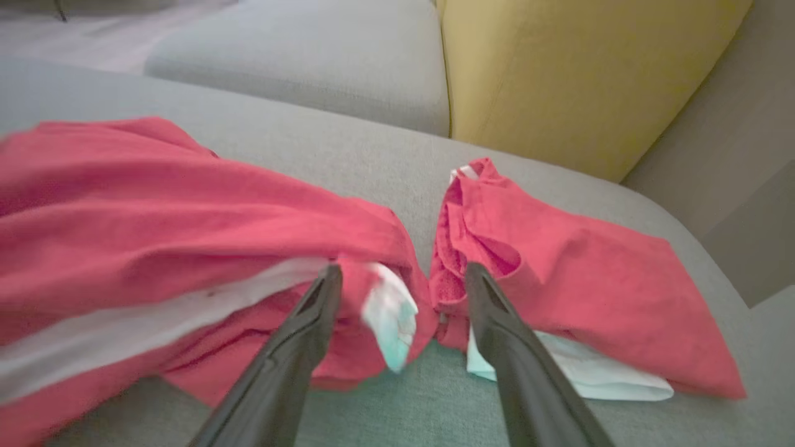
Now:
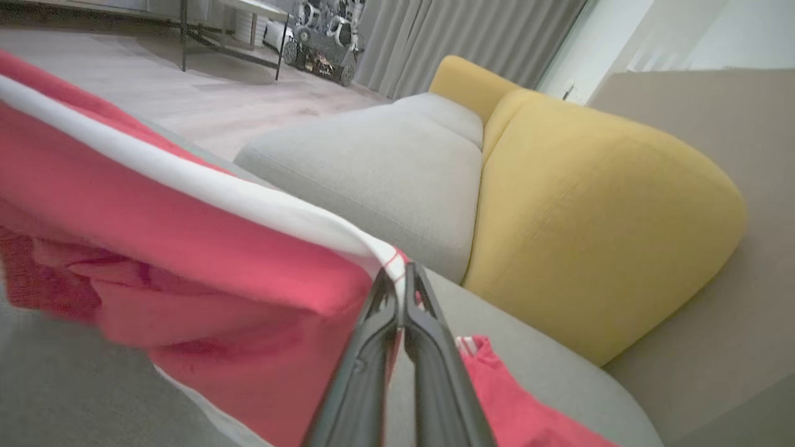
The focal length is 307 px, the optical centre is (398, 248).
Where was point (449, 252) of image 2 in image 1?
[424, 111]
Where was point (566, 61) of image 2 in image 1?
out of view
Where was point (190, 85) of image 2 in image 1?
[79, 35]
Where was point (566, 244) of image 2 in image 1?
[557, 46]
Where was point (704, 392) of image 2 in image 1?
[735, 171]
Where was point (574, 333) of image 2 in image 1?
[582, 158]
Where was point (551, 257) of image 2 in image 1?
[541, 69]
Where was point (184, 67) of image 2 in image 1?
[63, 17]
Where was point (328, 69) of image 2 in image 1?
out of view
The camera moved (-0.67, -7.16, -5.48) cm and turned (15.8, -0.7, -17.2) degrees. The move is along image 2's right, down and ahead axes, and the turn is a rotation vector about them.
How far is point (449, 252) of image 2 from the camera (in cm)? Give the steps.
Same point in image 1: (424, 111)
Lens distortion: small
Without the rotation = (424, 111) rotated by (-15.8, 0.7, 17.2) degrees = (450, 215)
Disparity in y = 215 - 252 = -37 px
Pixels from centre = 215 - 248 = -33 px
Depth = (focal length * move down - pixels from centre * move ahead) / disparity = (307 * (-7.16) - (-33) * (-5.48)) / (-37) = (-2198.12 - 180.84) / (-37) = -2378.96 / (-37) = 64.3 cm
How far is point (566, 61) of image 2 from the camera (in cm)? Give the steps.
Same point in image 1: out of view, so can't triangulate
Depth by eye ≈ 238.1 cm
